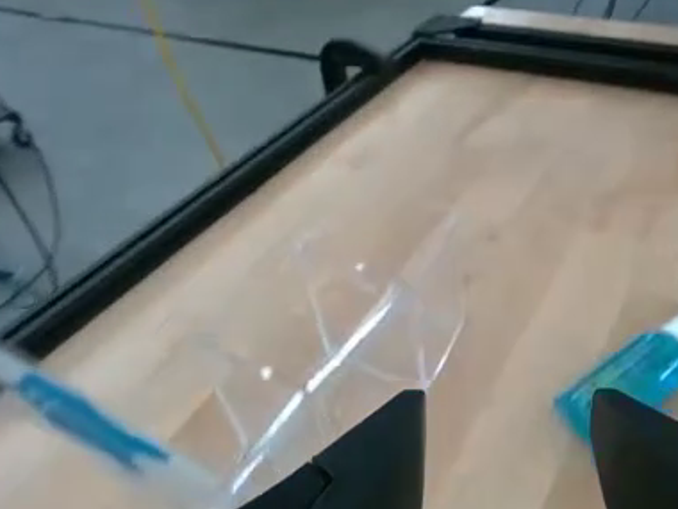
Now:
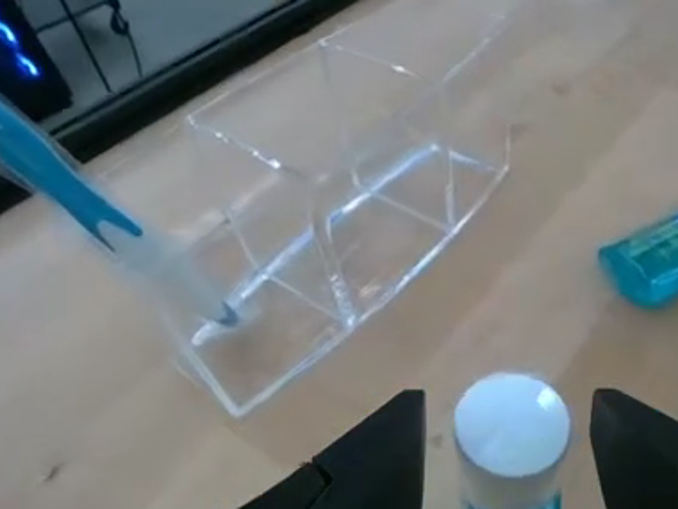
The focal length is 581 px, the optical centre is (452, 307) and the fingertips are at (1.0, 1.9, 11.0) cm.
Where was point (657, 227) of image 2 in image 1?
[599, 372]
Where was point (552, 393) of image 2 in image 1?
out of view
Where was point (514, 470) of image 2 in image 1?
out of view
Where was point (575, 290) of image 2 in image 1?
[537, 436]
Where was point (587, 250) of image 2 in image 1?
[542, 397]
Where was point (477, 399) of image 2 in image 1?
out of view
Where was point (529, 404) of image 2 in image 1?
out of view
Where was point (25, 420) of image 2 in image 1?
out of view
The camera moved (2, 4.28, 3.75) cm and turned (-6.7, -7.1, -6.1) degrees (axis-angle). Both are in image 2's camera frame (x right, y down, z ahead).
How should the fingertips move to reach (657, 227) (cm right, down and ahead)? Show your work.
In image 1: (599, 372)
Lens distortion: small
Without the rotation = (599, 372) rotated by (6.7, 7.1, 6.1) degrees = (672, 325)
Shift in y = 325 − 227 = 98 px
Pixels from centre = 325 − 307 = 18 px
Depth = (focal length × move down − pixels from centre × move ahead) ÷ shift = (581 × 4.28 − 18 × 3.75) ÷ 98 = (2486.68 − 67.5) ÷ 98 = 2419.18 ÷ 98 = 24.7 cm
Right of the camera = (x − centre x) × depth ÷ focal length = (657 − 452) × 24.7 ÷ 581 = 8.7 cm
Down from the camera = (y − centre y) × depth ÷ focal length = (227 − 307) × 24.7 ÷ 581 = -3.4 cm
From the fingertips = (right, down, depth) − fingertips = (8.7, -3.4, 24.7) − (1.0, 1.9, 11.0) = (7.7, -5.3, 13.7) cm
Would closing now pinch that exact spot? no
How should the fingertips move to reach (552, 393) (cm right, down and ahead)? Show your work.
In image 1: out of view, so can't triangulate
Estimated depth ≈ 11.1 cm
Right of the camera = (x − centre x) × depth ÷ focal length = (552 − 452) × 11.1 ÷ 581 = 1.9 cm
Down from the camera = (y − centre y) × depth ÷ focal length = (393 − 307) × 11.1 ÷ 581 = 1.6 cm
From the fingertips = (right, down, depth) − fingertips = (1.9, 1.6, 11.1) − (1.0, 1.9, 11.0) = (0.9, -0.3, 0.1) cm
Would closing now pinch that exact spot? yes
